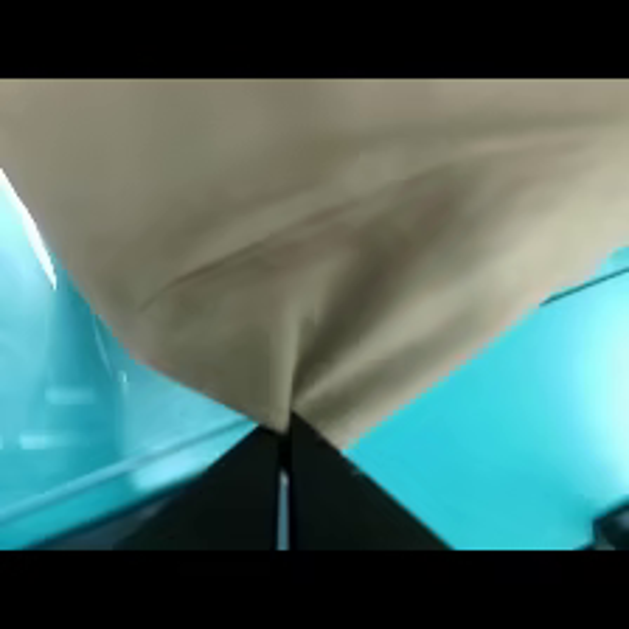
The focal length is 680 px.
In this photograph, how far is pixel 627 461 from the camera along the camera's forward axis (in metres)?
0.40
